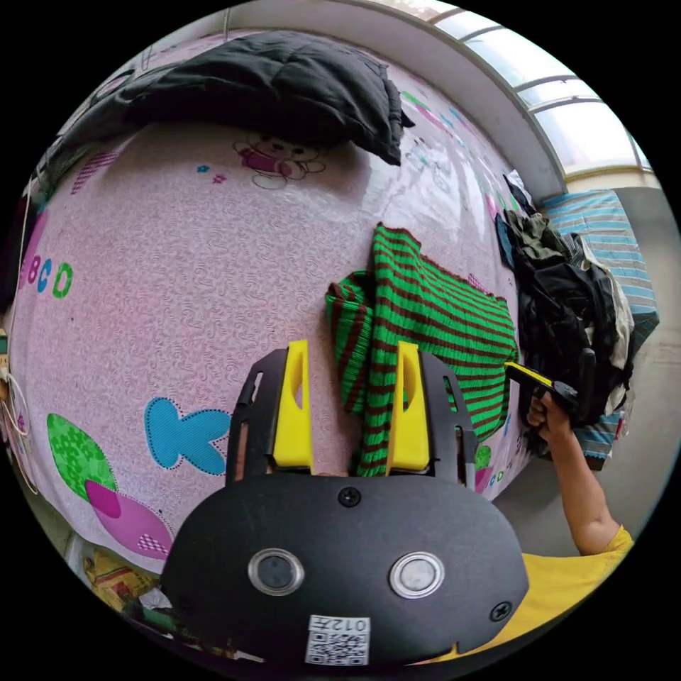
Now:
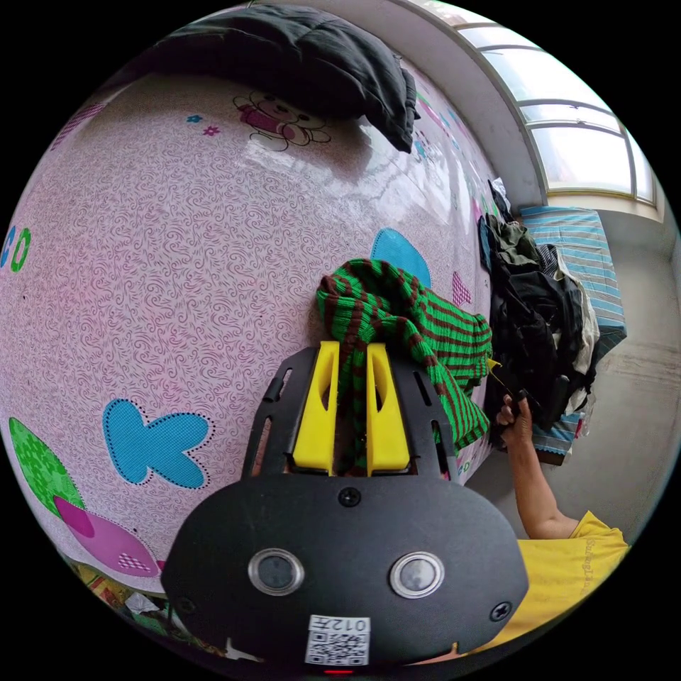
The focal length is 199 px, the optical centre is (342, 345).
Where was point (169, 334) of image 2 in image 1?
[200, 347]
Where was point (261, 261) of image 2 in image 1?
[271, 286]
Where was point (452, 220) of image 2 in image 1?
[464, 223]
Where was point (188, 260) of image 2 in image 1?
[213, 290]
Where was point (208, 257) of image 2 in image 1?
[228, 286]
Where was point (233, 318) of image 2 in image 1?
[250, 334]
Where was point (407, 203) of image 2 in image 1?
[409, 214]
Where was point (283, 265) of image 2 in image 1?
[290, 288]
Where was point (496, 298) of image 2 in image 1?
[523, 296]
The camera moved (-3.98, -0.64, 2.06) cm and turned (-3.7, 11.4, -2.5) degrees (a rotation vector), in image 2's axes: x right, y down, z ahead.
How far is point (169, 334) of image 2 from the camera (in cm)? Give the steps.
Same point in image 1: (200, 347)
Lens distortion: too large to triangulate
Depth by eye ≈ 11.7 cm
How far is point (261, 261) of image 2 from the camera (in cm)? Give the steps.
Same point in image 1: (271, 286)
Lens distortion: too large to triangulate
Depth by eye ≈ 15.6 cm
